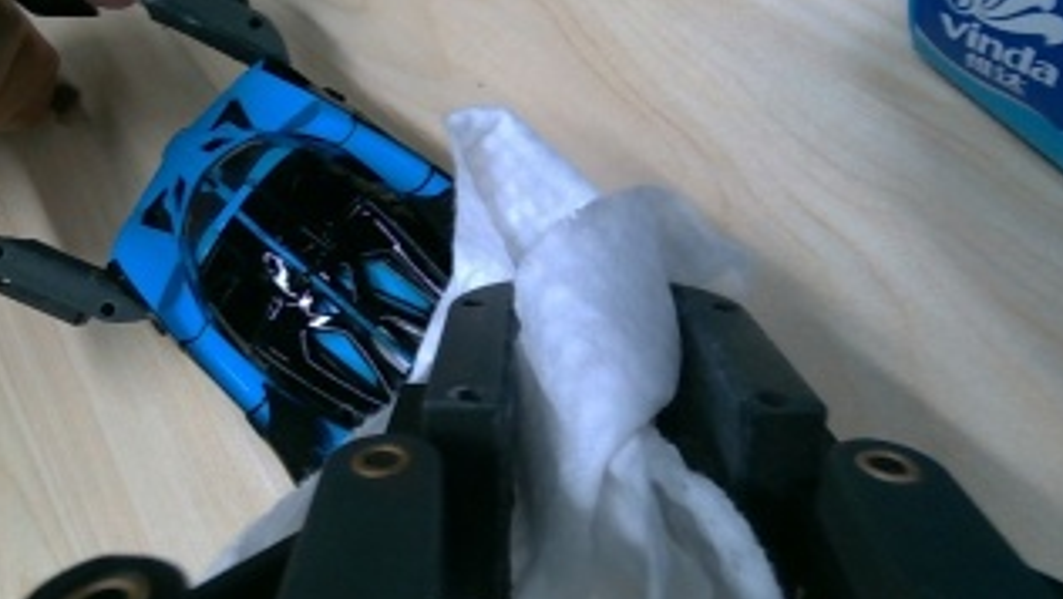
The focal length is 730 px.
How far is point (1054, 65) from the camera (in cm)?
9.6
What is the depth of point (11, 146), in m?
0.26
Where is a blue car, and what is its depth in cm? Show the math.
Location: (287, 233)
Edge pixels: (190, 351), (410, 153)
Size in the image = √((410 − 190)² + (351 − 153)²) = 296 px
Actual size ≈ 6.4 cm
Distance = focal length × actual size ÷ size in the image = 730 × 6.4 ÷ 296 = 15.8 cm
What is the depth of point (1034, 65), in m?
0.10
